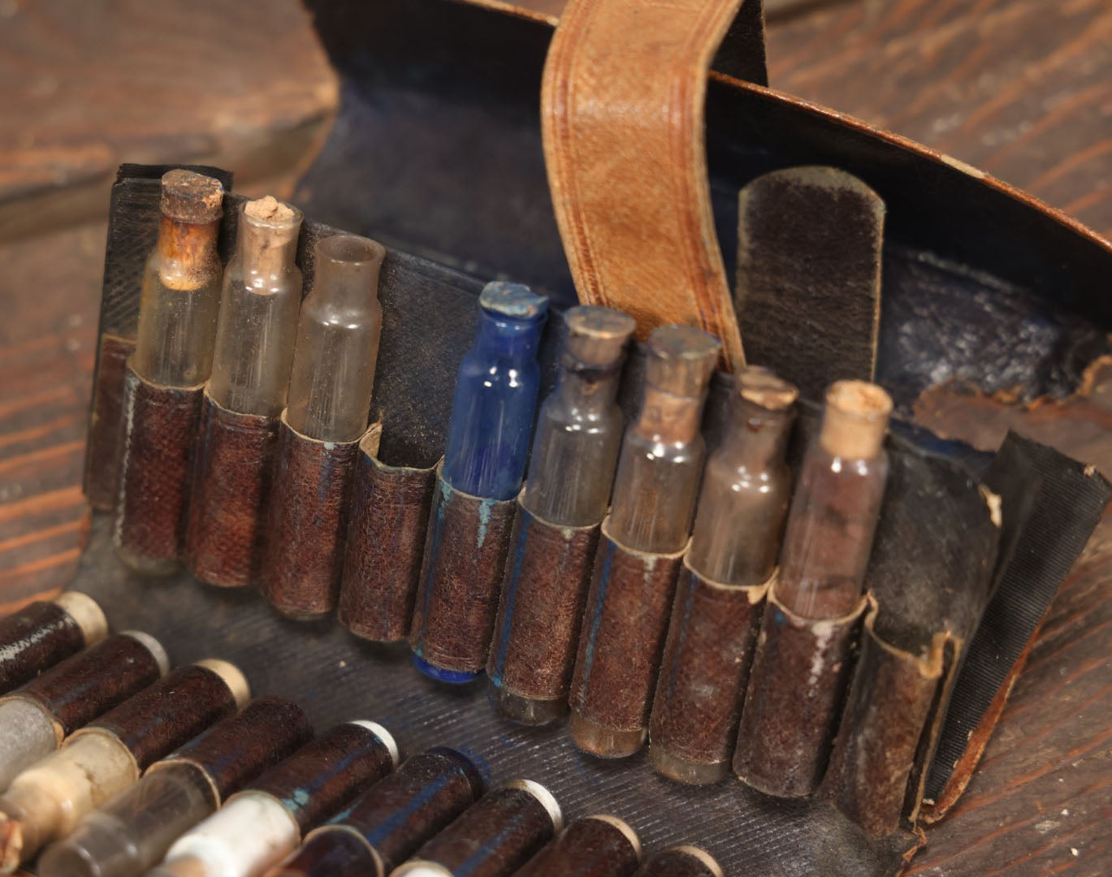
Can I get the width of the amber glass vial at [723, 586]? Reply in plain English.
Looks like 1.1 cm.
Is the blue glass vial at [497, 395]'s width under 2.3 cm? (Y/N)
Y
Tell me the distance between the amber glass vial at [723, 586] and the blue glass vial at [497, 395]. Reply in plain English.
I get 3.9 cm.
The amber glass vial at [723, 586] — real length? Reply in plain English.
around 5.3 cm
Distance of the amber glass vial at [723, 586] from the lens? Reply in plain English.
27.9 cm from the camera.
